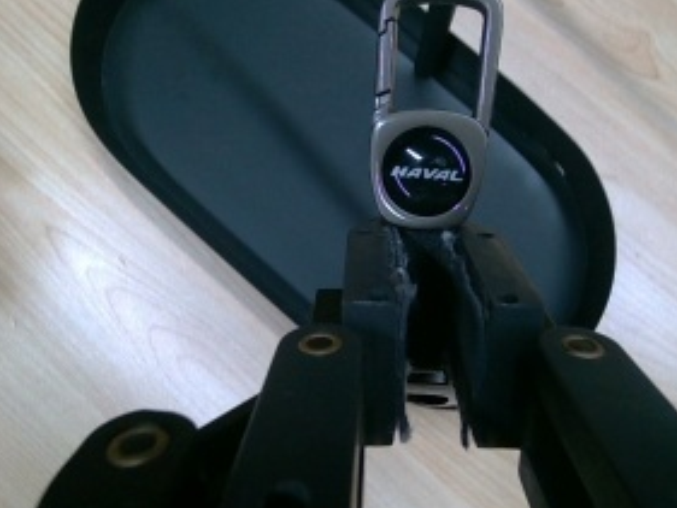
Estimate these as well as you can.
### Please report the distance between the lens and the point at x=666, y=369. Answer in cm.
26.2 cm.

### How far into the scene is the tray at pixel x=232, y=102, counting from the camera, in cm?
28.1 cm.

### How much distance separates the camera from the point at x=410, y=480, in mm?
262 mm.

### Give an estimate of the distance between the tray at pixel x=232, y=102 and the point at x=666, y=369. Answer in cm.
26.9 cm.

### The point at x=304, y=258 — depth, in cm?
27.3 cm.

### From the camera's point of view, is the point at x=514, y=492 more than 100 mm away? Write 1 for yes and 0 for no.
1

